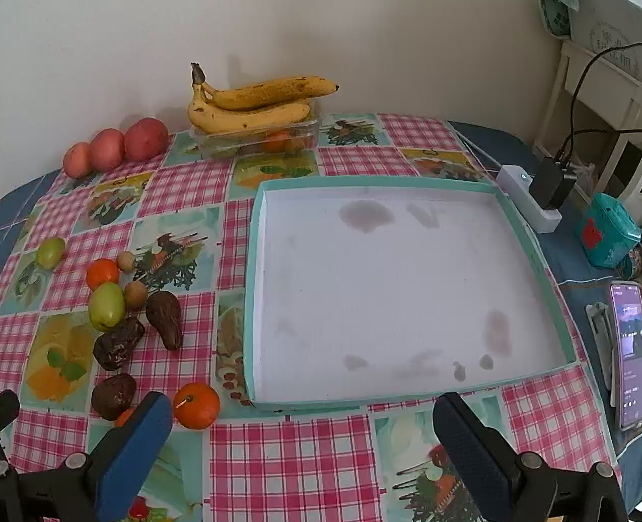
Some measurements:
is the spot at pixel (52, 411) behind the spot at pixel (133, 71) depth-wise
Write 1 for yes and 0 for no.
0
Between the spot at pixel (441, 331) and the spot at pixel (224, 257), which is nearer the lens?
The spot at pixel (441, 331), by the look of it.
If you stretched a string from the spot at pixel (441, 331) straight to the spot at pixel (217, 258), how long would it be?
About 22.8 cm, straight-line.
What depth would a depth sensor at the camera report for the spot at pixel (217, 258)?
I'd say 30.7 cm.
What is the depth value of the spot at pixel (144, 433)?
Close to 7.2 cm.
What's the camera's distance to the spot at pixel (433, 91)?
The spot at pixel (433, 91) sits about 50.0 cm away.
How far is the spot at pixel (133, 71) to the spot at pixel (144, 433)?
Around 59.3 cm.
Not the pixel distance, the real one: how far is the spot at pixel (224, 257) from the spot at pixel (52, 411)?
Straight line: 24.6 cm.
